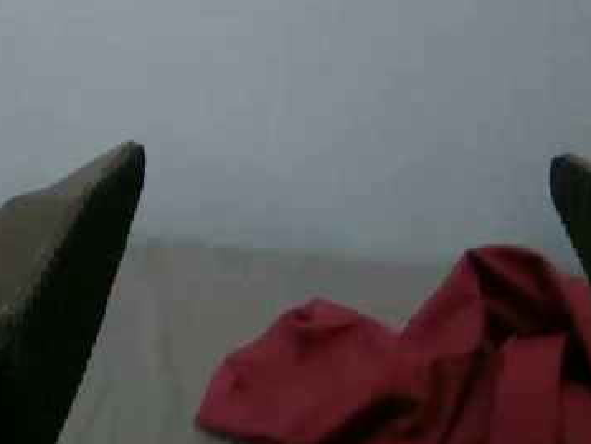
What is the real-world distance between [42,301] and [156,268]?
572 millimetres

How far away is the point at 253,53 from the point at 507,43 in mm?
292

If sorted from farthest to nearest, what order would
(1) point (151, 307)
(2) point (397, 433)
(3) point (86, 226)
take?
(1) point (151, 307) > (2) point (397, 433) > (3) point (86, 226)

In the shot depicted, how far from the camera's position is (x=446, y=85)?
2.024 feet

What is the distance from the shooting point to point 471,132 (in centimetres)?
63.2

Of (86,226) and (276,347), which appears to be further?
(276,347)

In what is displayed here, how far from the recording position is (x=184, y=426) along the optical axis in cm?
46.6

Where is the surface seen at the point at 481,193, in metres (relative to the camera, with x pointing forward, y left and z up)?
(0.654, -0.227, 0.026)

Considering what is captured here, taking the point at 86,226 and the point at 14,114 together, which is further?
the point at 14,114

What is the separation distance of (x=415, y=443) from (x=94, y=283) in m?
0.354

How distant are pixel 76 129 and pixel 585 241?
636 mm

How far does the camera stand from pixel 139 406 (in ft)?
1.570

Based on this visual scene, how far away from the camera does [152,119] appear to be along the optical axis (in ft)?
2.115

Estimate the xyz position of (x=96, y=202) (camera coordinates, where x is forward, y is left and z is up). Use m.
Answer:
(0.104, 0.039, 0.003)

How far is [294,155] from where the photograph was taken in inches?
25.69

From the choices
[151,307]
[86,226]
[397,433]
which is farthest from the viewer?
[151,307]

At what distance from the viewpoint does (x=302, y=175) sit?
2.166 ft

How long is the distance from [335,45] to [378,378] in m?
0.311

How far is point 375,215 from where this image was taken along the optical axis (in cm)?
67.1

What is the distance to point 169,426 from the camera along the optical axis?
465 mm

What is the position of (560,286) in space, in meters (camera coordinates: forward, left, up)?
(0.401, -0.198, -0.036)

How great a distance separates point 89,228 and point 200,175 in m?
0.572

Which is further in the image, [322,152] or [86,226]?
[322,152]
